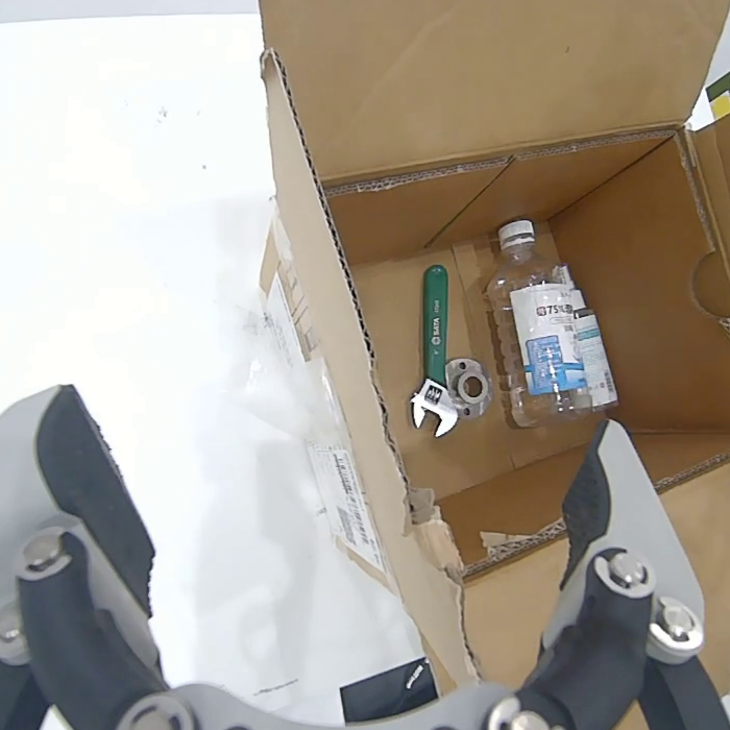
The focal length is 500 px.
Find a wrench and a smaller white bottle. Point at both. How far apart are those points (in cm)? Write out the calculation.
Wrench: at (433, 397), depth: about 44.4 cm
Smaller white bottle: at (600, 386), depth: about 45.2 cm
Offset in the image plane: about 15.6 cm
Depth offset = 45.2 - 44.4 = 0.8 cm
Straight-line distance = sqrt(offset in the image plane^2 + depth offset^2) = sqrt(15.6^2 + 0.8^2) = 15.6 cm
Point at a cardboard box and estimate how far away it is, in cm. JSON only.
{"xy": [470, 65], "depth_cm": 26.0}
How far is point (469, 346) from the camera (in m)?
0.47
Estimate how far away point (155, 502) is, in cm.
39.0
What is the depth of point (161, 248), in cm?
40.4
